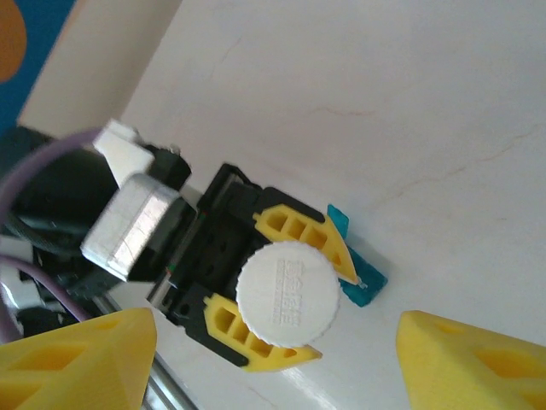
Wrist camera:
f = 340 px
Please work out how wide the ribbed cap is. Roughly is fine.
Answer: 4 cm
